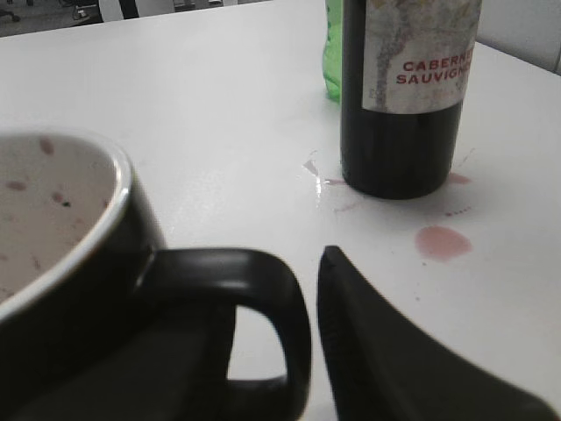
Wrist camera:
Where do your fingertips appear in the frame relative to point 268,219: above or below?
below
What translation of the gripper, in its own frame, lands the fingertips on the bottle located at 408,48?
right 5.4 cm, then up 5.5 cm, then forward 8.3 cm
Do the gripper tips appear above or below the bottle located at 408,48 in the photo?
below
